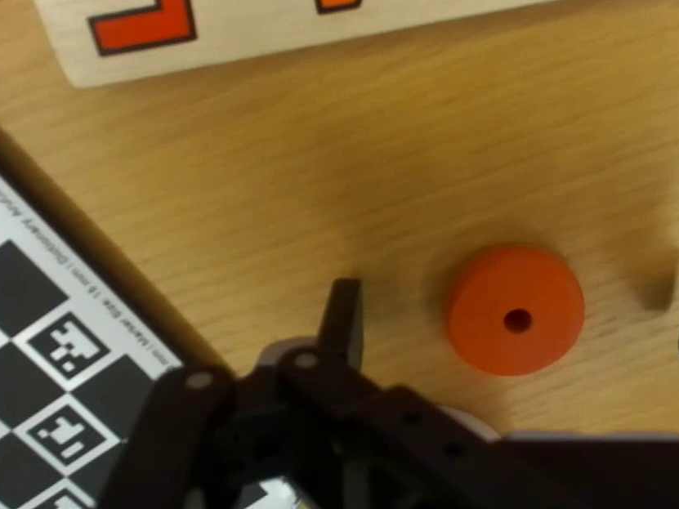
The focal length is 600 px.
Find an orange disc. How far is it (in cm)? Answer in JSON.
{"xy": [516, 297], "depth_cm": 15.5}
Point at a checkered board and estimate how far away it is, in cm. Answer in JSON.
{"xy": [26, 359], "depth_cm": 15.5}
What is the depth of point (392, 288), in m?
0.163
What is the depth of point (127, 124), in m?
0.143
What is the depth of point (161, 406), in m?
0.100
